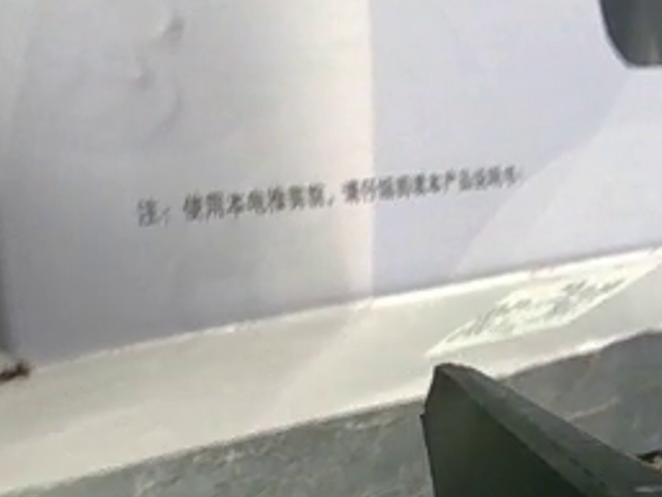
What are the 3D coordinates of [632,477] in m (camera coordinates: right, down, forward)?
(0.027, 0.021, 0.109)

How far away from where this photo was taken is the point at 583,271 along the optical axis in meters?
0.230

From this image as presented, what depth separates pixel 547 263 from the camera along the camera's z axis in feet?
0.719

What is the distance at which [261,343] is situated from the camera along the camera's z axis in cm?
18.1

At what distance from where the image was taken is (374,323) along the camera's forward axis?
0.649 ft

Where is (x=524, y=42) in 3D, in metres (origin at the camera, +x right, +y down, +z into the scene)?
(0.035, -0.039, 0.223)

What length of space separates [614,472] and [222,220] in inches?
3.07

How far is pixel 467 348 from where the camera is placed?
24.1 centimetres

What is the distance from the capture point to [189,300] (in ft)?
0.539

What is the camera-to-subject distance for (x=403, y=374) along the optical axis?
234 millimetres

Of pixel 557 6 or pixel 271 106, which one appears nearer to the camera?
pixel 271 106

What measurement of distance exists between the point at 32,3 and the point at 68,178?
0.025 metres

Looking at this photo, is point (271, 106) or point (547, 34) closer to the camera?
point (271, 106)

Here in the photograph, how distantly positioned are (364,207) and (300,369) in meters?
0.032

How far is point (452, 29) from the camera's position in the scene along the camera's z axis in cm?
20.9

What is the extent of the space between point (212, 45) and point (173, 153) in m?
0.019

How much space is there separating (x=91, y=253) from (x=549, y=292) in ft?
0.356

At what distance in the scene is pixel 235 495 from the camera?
14.99 inches

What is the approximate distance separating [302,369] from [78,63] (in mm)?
72

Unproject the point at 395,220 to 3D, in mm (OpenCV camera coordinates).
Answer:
(10, -5, 194)

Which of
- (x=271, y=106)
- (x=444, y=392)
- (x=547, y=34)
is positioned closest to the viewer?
(x=444, y=392)

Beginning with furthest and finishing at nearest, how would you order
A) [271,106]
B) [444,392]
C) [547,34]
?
[547,34]
[271,106]
[444,392]
